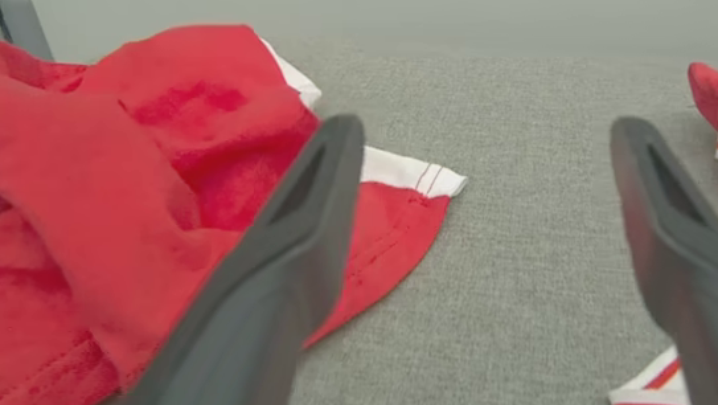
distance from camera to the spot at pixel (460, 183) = 278 mm.
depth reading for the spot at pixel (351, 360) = 231 mm.
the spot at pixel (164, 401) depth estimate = 72 mm.
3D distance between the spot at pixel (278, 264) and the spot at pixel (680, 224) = 49 mm.
